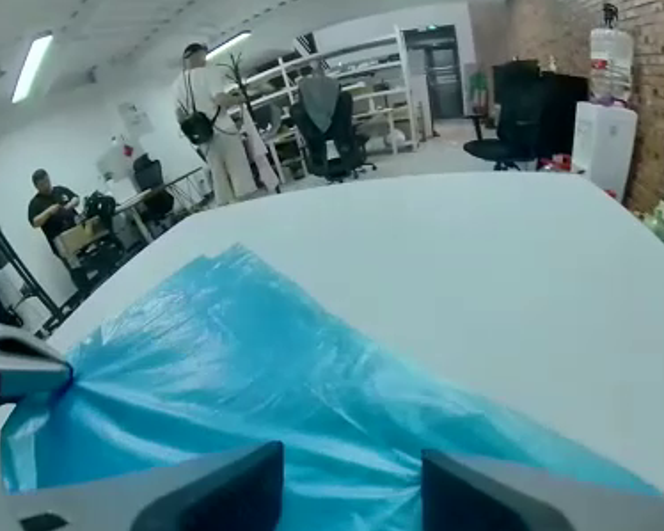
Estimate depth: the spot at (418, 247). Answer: About 24.1cm.
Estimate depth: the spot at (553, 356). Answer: About 11.5cm.
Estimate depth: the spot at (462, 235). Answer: About 24.1cm.
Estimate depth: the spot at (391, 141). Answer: About 399.5cm.
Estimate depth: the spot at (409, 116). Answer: About 384.8cm.
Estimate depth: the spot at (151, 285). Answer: About 35.3cm.
